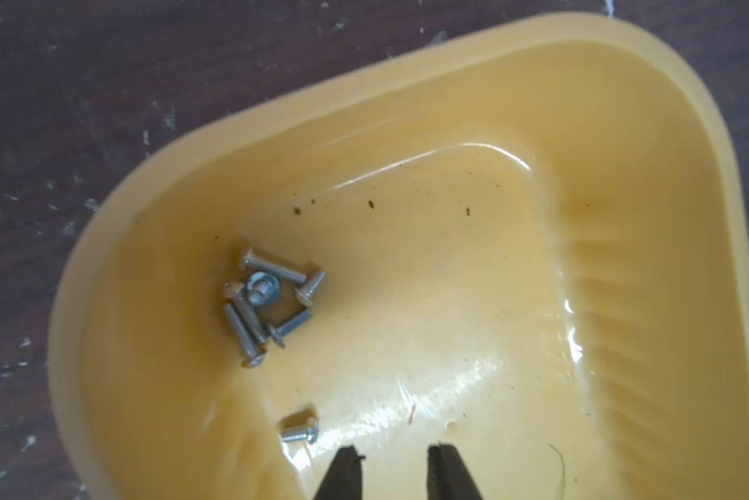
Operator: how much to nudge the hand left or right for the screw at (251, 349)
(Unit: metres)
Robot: 0.050 m left
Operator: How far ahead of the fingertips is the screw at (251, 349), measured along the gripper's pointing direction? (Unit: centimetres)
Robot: 4.3 cm
